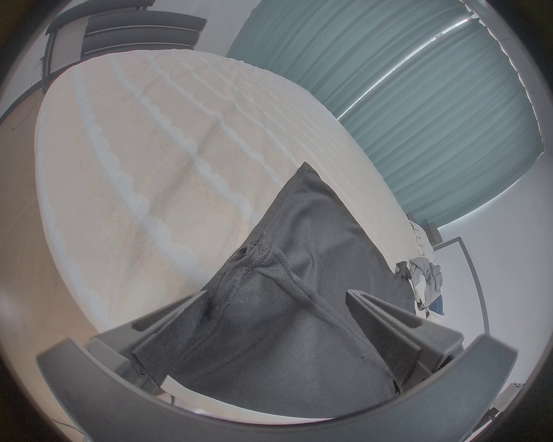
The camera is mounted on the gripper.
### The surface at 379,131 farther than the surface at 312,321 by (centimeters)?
By about 98.5 centimetres.

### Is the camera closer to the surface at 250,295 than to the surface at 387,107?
yes

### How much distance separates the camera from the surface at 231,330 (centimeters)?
About 9.3 centimetres from the camera.

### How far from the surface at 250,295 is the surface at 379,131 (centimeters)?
Close to 170.8 centimetres.

